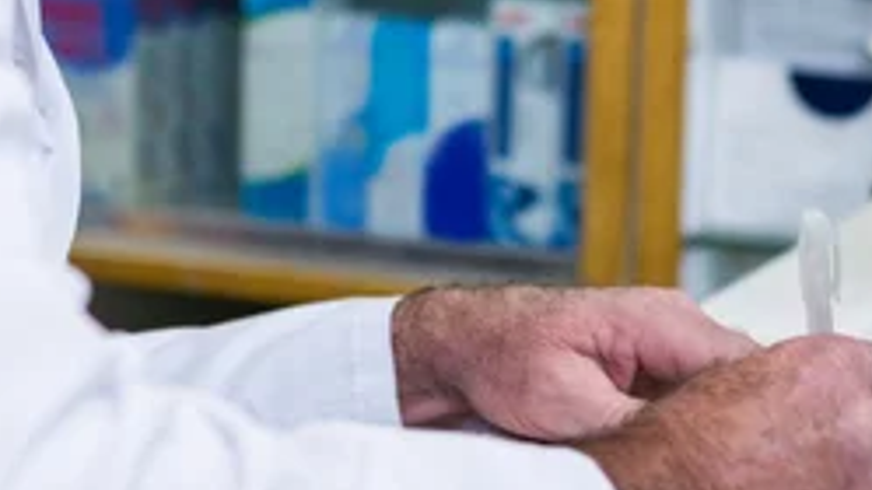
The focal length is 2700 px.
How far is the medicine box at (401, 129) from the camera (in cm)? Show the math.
Edge pixels: (401, 16), (401, 241)
Actual size: about 28.7 cm
Size in the image = 241 - 16 = 225 px
Depth = focal length * actual size / size in the image = 2700 * 28.7 / 225 = 344.4 cm
